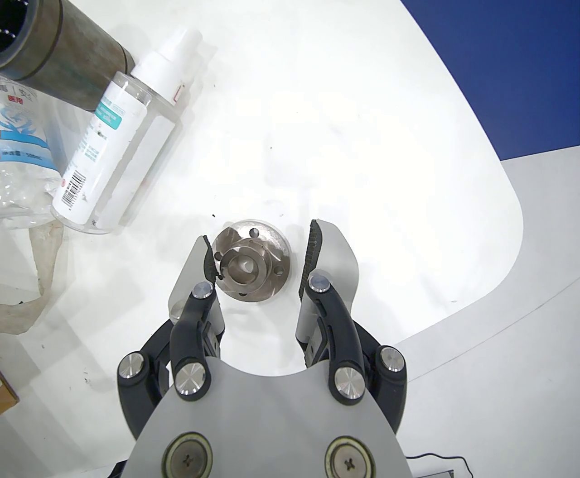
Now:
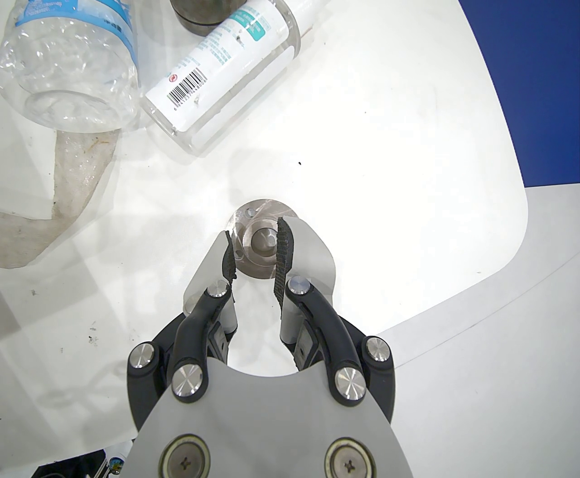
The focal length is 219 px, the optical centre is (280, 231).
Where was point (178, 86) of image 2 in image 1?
[67, 190]
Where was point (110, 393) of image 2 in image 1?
[109, 420]
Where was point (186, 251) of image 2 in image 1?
[134, 308]
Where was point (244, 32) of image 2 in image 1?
[103, 125]
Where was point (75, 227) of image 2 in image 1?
[56, 296]
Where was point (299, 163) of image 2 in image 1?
[213, 215]
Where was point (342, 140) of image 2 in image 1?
[251, 183]
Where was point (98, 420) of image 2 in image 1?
[106, 439]
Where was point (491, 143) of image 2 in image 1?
[445, 140]
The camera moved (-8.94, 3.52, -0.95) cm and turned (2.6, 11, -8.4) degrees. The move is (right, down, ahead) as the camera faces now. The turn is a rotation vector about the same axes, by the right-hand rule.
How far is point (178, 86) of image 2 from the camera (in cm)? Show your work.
In image 1: (67, 190)
Lens distortion: too large to triangulate
Depth by eye ≈ 10.9 cm
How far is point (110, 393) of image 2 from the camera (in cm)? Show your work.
In image 1: (109, 420)
Lens distortion: too large to triangulate
Depth by eye ≈ 15.6 cm
